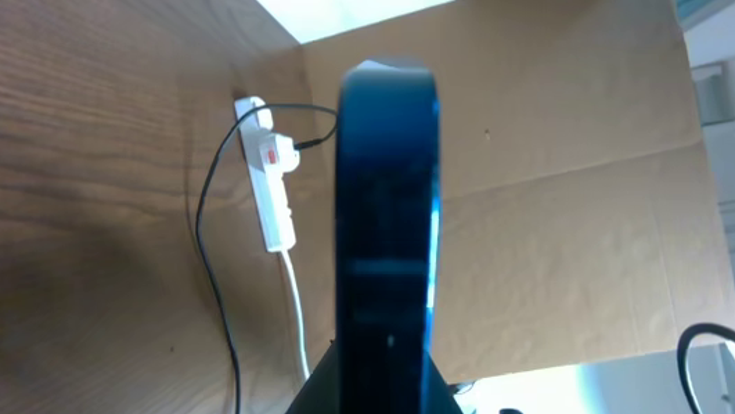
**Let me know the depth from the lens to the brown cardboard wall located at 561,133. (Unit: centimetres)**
91.6 cm

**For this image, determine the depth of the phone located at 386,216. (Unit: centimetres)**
5.3 cm

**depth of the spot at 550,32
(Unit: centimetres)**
90.7 cm

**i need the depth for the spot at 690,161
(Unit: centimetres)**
86.2 cm

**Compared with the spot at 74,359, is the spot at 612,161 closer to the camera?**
no

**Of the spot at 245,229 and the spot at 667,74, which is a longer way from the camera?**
the spot at 667,74

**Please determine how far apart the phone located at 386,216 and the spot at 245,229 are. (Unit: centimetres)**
51.9 cm

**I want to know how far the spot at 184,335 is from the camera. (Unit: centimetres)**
39.1 cm

